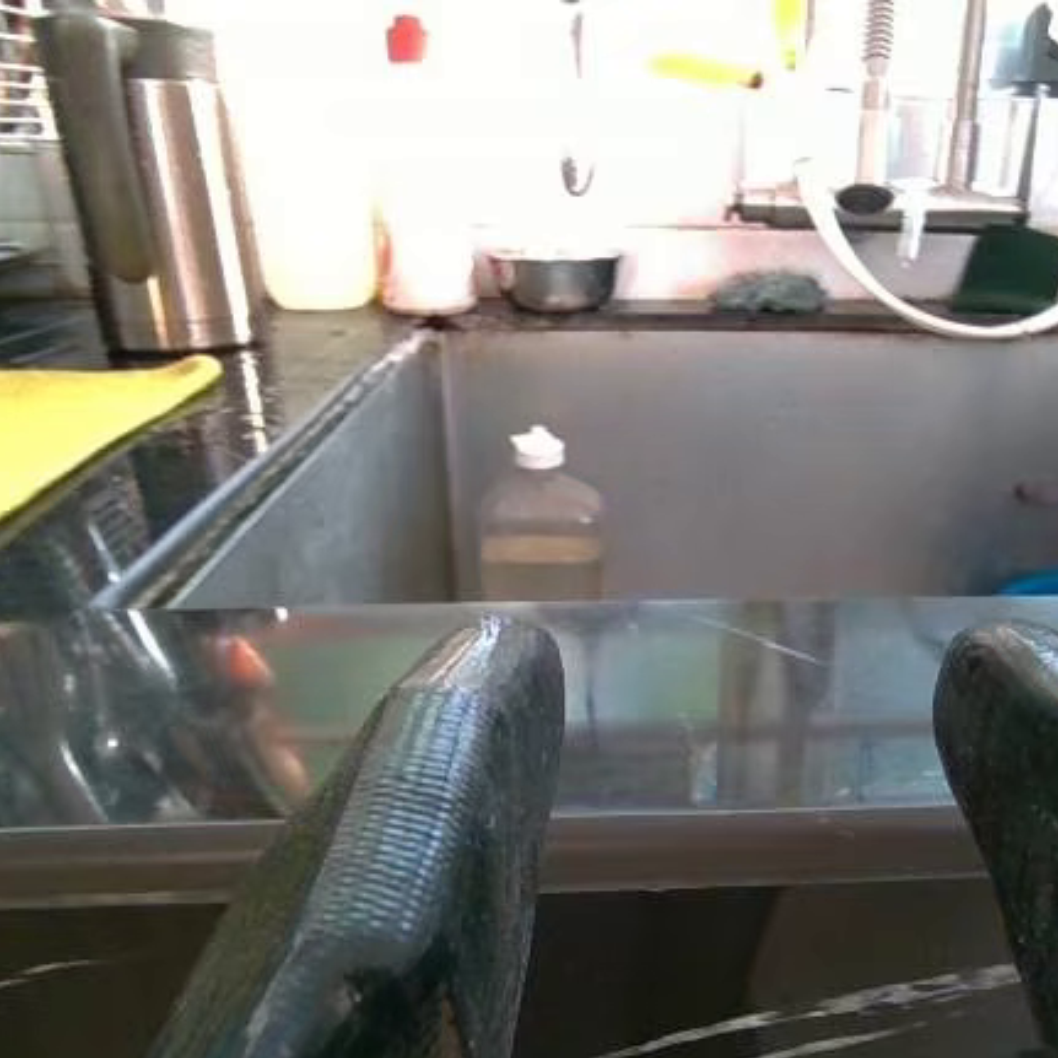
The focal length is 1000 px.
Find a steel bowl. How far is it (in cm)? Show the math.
Pixel: (556, 283)
Endpoints: (497, 282), (614, 282)
Size in pixels = 614 - 497 = 117 px
Actual size: about 7.2 cm
Depth = focal length * actual size / size in pixels = 1000 * 7.2 / 117 = 61.5 cm
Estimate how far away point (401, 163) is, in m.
0.566
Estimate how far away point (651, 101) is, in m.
0.617
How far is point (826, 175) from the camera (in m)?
0.577
